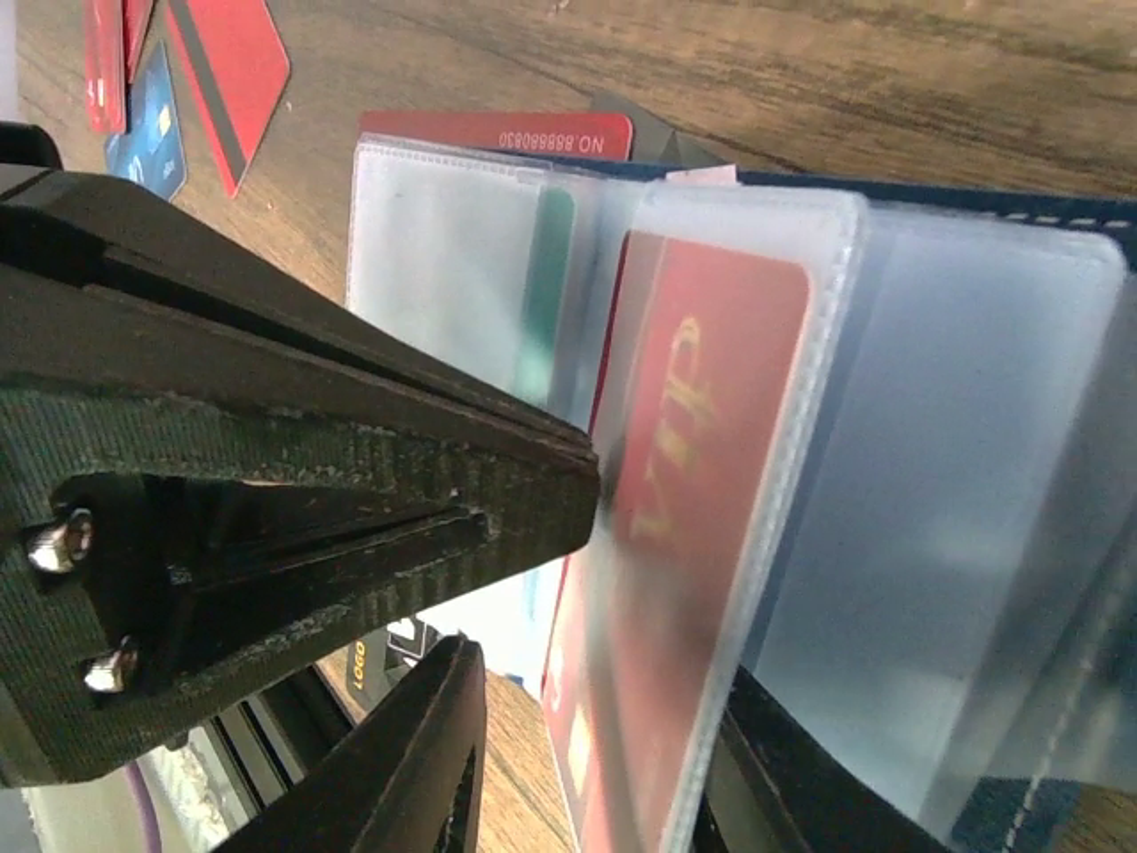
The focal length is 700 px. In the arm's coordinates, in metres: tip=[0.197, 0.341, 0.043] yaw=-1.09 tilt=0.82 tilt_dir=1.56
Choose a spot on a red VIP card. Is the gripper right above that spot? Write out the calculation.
Red VIP card: at (565, 134)
Going straight down, the gripper lands at: (592, 669)
Offset right in the image ~ -0.027 m
Offset up in the image ~ 0.085 m
Image right, in the arm's axes = (cos(yaw), sin(yaw)) = (cos(-1.09), sin(-1.09)) = (0.462, -0.887)
Image up, in the arm's axes = (-sin(yaw), cos(yaw)) = (0.887, 0.462)
Move = offset right * image right + offset up * image up = -0.027 * (0.462, -0.887) + 0.085 * (0.887, 0.462) = (0.063, 0.063) m
New position = tip + move = (0.197, 0.341) + (0.063, 0.063) = (0.260, 0.404) m
Length of the move = sqrt(0.063**2 + 0.063**2) = 0.089 m
Lined up (within 0.02 m)? 0.089 >= 0.02, so no
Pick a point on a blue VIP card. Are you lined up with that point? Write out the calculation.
Blue VIP card: at (148, 155)
Going straight down, the gripper lands at: (592, 669)
Offset right in the image ~ -0.252 m
Offset up in the image ~ 0.127 m
Image right, in the arm's axes = (cos(yaw), sin(yaw)) = (cos(-1.09), sin(-1.09)) = (0.462, -0.887)
Image up, in the arm's axes = (-sin(yaw), cos(yaw)) = (0.887, 0.462)
Move = offset right * image right + offset up * image up = -0.252 * (0.462, -0.887) + 0.127 * (0.887, 0.462) = (-0.004, 0.282) m
New position = tip + move = (0.197, 0.341) + (-0.004, 0.282) = (0.193, 0.623) m
Length of the move = sqrt((-0.004)**2 + 0.282**2) = 0.282 m
Lined up (within 0.02 m)? 0.282 >= 0.02, so no
